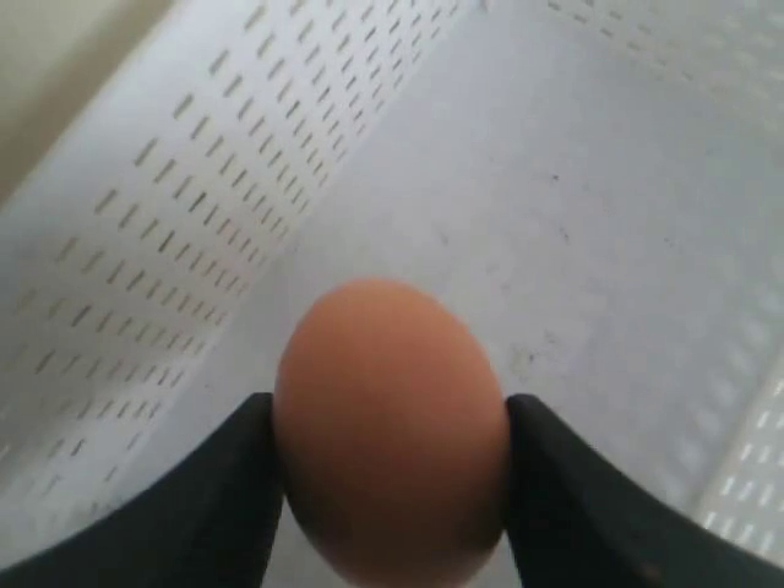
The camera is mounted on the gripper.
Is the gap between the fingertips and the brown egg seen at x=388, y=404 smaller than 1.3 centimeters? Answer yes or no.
No.
